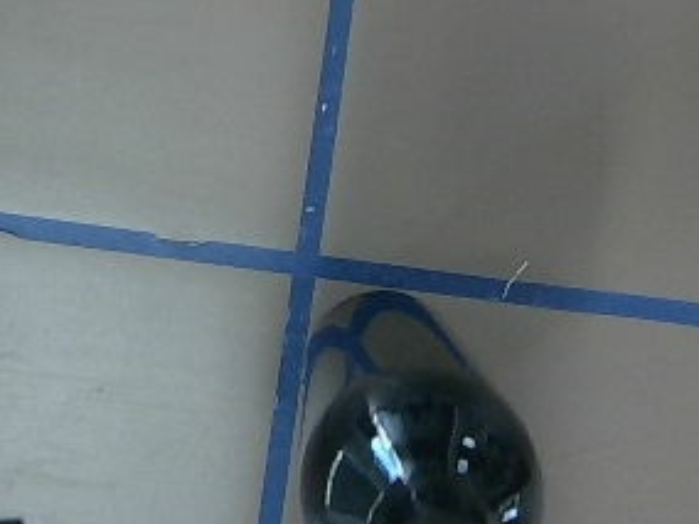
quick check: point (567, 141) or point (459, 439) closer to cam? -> Point (459, 439).
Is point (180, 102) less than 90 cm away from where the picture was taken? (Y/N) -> Y.
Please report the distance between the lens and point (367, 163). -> About 48.7 cm.
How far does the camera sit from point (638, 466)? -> About 51.6 cm.
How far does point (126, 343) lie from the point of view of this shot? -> About 49.4 cm.
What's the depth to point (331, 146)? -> About 48.5 cm.
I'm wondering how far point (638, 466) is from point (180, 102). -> About 25.3 cm.
